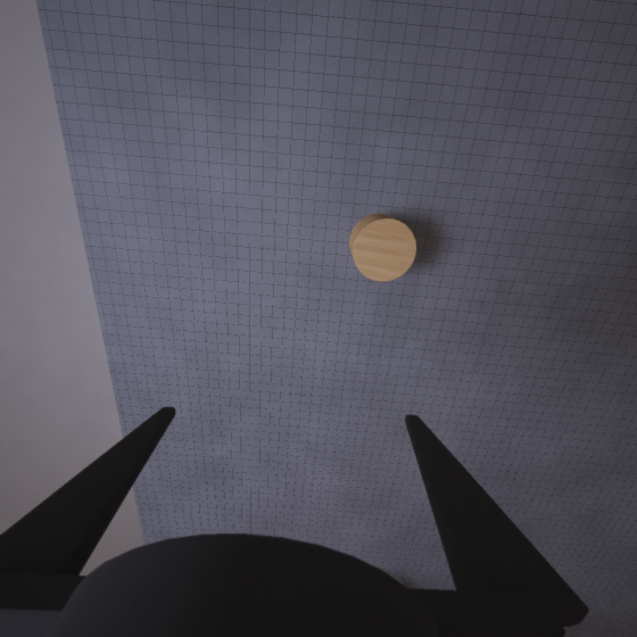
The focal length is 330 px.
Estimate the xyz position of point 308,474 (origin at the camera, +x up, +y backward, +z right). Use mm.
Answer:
(-161, -335, -10)

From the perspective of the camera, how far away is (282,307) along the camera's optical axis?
264 mm

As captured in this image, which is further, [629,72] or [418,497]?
[418,497]

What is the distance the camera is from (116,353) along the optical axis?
0.28m

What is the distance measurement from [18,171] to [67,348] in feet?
2.09

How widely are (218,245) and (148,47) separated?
124mm

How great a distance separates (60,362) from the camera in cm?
130.5

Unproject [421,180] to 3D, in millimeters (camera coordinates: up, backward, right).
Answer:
(96, -226, 71)

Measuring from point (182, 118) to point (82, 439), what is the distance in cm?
171.9

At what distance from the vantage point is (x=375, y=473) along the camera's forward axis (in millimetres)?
333

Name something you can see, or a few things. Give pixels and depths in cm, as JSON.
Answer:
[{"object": "cylinder", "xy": [382, 247], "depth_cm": 20.8}]

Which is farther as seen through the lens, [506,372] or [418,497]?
[418,497]

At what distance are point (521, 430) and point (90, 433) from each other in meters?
1.71

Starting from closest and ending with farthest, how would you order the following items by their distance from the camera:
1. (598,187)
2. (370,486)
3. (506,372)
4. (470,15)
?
1. (470,15)
2. (598,187)
3. (506,372)
4. (370,486)

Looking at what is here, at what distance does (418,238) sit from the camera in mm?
241

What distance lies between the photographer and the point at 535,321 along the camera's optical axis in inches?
10.43

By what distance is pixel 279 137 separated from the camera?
0.22 metres

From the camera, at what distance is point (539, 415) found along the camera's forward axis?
30.1cm
